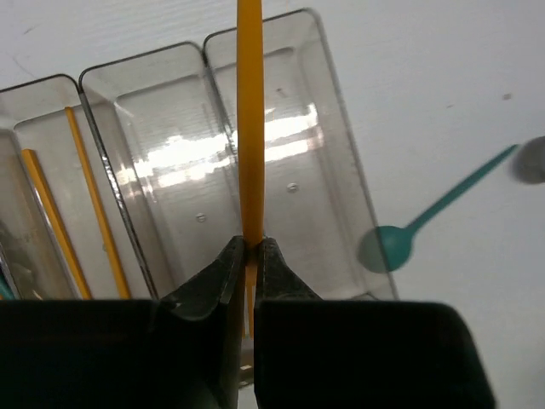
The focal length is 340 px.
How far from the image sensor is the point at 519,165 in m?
0.304

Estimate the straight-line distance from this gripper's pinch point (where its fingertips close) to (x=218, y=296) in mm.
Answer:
68

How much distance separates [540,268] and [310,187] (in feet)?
0.782

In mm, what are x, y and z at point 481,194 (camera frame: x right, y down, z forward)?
(197, -12, 302)

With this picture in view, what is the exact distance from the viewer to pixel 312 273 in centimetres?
29.0

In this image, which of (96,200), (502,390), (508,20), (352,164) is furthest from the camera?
(502,390)

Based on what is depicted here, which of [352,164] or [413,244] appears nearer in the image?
[352,164]

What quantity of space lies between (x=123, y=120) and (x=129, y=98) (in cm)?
1.8

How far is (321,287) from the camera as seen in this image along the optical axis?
0.960 ft

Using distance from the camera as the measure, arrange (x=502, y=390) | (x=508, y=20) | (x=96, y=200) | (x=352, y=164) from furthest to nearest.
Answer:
(x=502, y=390) → (x=508, y=20) → (x=96, y=200) → (x=352, y=164)

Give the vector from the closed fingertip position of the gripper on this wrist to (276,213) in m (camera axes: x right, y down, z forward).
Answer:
(0.014, -0.012, 0.133)

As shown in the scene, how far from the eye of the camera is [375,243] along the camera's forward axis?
0.925 ft

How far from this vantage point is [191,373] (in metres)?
0.057

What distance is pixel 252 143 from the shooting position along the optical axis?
0.107 m

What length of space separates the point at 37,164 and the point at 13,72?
0.070m

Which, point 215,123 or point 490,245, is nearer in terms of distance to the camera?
point 215,123

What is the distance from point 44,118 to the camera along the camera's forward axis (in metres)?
0.254

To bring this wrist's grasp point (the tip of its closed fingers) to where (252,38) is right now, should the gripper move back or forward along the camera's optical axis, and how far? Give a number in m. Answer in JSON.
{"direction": "back", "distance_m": 0.055}

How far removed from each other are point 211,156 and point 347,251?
0.142 m

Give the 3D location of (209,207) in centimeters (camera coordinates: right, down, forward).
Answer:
(-4.6, 0.0, 27.6)

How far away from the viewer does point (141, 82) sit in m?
0.248

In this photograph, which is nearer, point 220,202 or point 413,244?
point 220,202

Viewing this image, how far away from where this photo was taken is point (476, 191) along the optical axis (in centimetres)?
30.1

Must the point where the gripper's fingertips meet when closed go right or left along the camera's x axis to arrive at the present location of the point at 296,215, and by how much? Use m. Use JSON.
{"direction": "right", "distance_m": 0.031}

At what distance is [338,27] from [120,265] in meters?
0.264

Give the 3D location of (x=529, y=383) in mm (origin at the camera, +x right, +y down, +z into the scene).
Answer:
(258, 171, 325)
